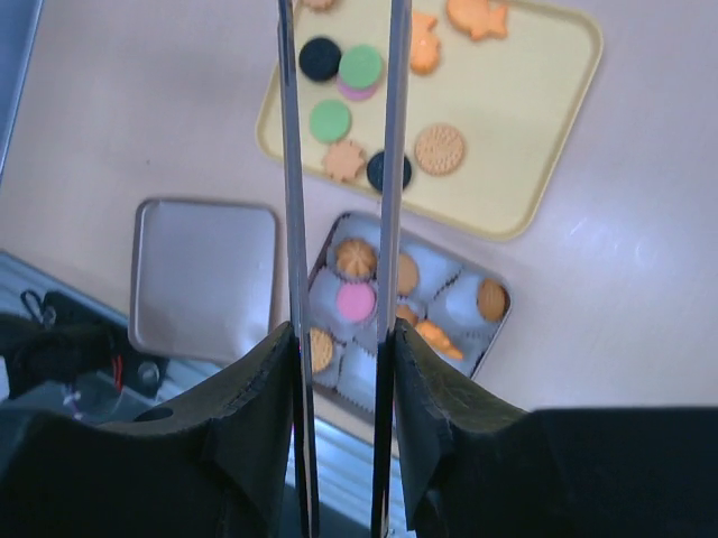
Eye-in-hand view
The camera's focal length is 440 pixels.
[request] Moving forward 28 in along where it's aimed, does the hand stay short of the black cookie at column 320, row 55? Answer yes or no.
[reply] No.
[request] How far does the pink cookie at column 355, row 297 sit from the gripper fingertips?
[reply] Approximately 12.2 in.
[request] What distance along the pointing axis separates the jaws from the tan round cookie at column 440, row 148?
[reply] Approximately 11.4 in.
